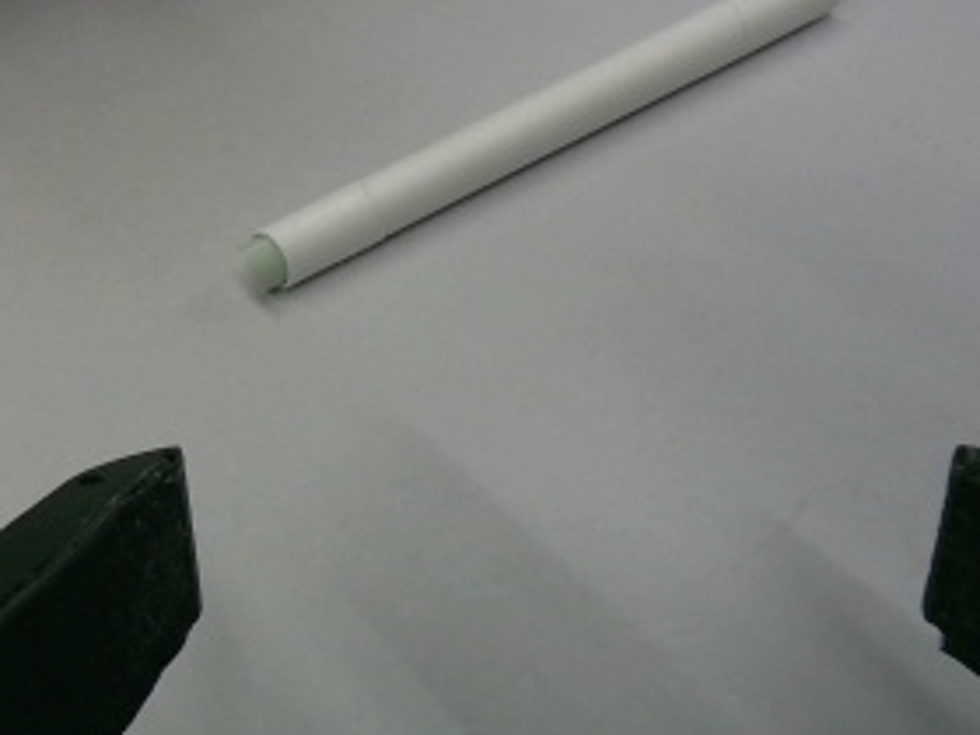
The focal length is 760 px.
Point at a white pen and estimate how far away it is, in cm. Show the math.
Location: (519, 131)
Edges: (521, 102), (547, 156)
Apparent size = √((547 - 521)² + (156 - 102)²) = 60 px
Actual size ≈ 1.2 cm
Distance = focal length × actual size / apparent size = 760 × 1.2 / 60 = 15.2 cm
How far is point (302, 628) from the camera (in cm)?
12.1
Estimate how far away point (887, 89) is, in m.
0.161
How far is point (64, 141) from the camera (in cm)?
18.6
